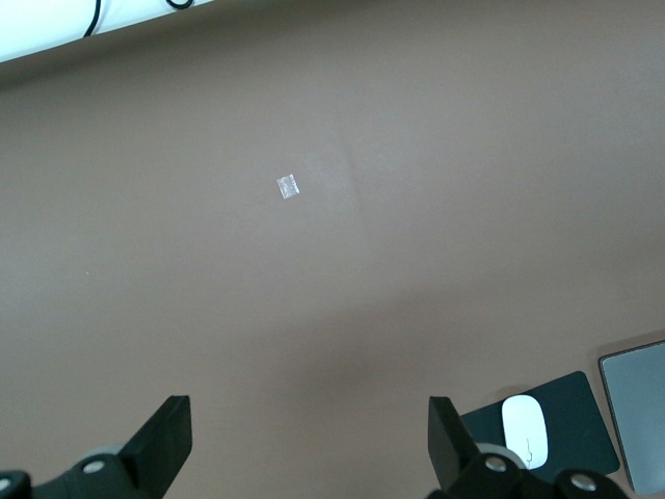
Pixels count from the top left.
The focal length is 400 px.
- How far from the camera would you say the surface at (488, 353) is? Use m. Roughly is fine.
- Roughly 0.59 meters from the viewpoint.
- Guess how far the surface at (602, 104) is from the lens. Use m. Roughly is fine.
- Somewhere near 0.56 meters.
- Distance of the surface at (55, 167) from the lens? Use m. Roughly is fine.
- I'd say 0.59 meters.
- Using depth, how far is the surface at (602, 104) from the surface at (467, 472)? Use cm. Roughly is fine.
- Close to 63 centimeters.
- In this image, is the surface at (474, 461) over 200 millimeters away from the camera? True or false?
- false
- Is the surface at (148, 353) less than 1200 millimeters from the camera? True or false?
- true
